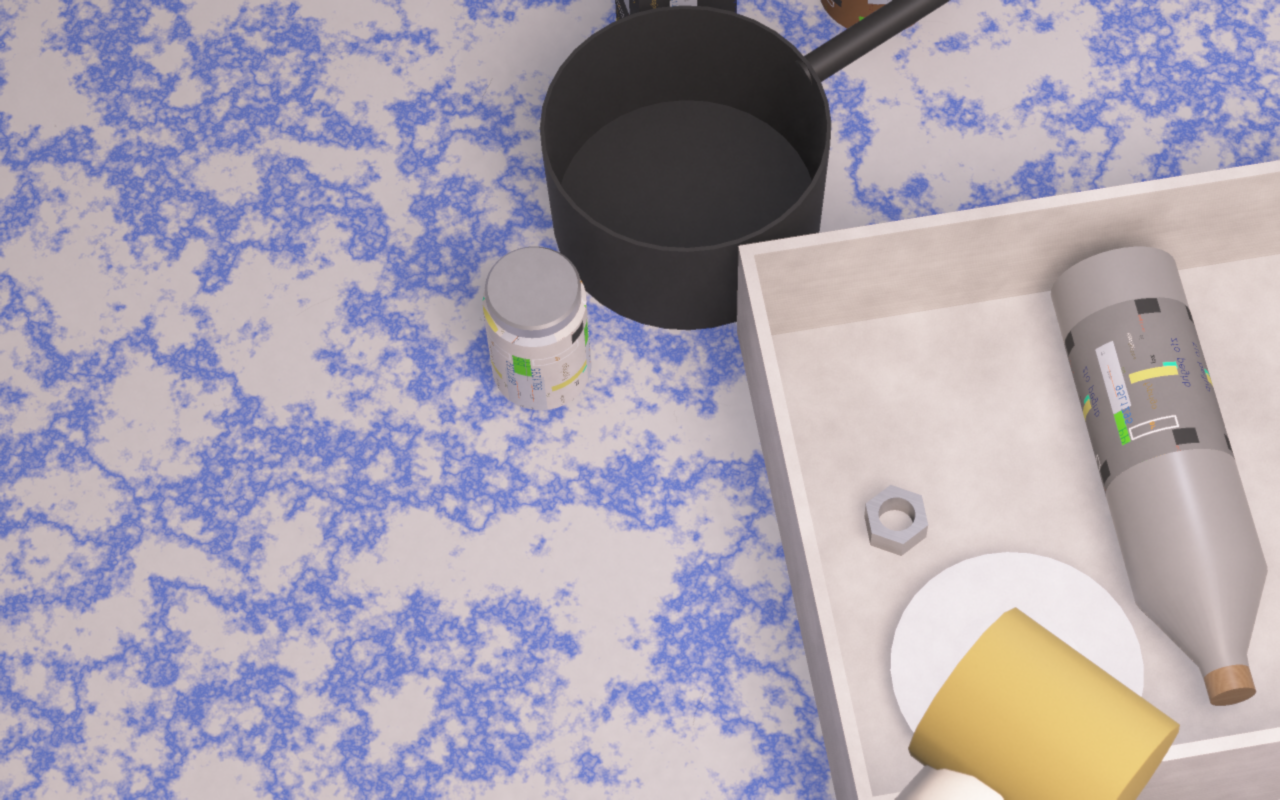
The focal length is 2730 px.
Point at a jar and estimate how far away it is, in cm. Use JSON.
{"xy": [537, 328], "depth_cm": 179.4}
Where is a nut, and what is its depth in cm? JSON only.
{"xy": [898, 503], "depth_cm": 184.4}
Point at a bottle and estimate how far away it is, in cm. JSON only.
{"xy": [1165, 459], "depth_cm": 177.1}
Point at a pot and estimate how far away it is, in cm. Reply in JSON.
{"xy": [691, 152], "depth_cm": 198.7}
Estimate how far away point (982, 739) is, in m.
1.070
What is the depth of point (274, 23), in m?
2.053
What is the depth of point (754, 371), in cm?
184.5
